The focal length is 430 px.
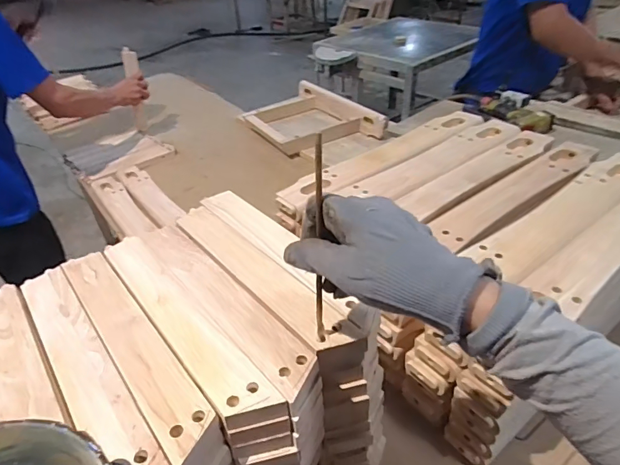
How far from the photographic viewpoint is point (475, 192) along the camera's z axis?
26.57 inches

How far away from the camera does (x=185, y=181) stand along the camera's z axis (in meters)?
1.243

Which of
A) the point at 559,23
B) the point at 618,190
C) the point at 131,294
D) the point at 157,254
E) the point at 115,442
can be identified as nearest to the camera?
the point at 115,442

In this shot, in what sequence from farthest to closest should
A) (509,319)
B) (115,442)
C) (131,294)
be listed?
(131,294) > (115,442) > (509,319)

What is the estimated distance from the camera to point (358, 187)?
70.5cm

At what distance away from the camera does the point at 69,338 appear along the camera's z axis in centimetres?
37.8

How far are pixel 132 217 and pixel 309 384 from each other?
2.792ft

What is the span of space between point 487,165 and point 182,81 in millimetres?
1557

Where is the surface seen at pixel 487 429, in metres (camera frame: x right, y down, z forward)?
(0.211, 0.235, 0.508)

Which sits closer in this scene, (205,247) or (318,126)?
(205,247)

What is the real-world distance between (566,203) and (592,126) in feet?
2.375

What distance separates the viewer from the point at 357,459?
0.465 metres

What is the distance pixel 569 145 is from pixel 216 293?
2.222 feet

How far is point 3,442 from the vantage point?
0.189 meters

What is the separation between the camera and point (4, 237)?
3.961ft

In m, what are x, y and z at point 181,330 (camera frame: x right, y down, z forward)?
(-0.117, 0.089, 0.379)

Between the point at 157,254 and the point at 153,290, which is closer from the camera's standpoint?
the point at 153,290

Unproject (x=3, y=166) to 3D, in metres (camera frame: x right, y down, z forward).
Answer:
(-0.804, -0.173, 1.096)

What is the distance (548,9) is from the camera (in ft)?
4.004

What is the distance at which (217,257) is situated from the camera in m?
0.465

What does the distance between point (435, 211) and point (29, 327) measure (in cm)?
52.7

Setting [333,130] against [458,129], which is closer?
[458,129]

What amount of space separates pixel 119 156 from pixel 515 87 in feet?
4.182
